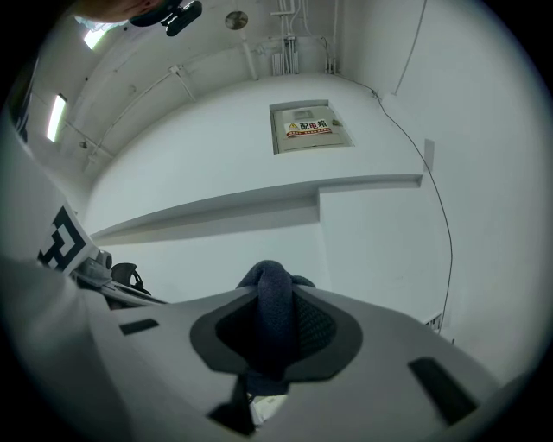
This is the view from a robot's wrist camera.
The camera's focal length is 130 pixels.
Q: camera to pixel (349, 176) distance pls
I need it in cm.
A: About 53.9 cm.
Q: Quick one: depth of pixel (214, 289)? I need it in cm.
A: I'd say 63.6 cm.
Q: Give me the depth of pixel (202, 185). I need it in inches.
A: It's about 25.0 in away.
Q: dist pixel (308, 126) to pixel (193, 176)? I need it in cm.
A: 76.8 cm or so.
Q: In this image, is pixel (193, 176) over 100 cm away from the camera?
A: no
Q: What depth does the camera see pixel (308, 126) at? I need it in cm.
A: I'd say 72.3 cm.
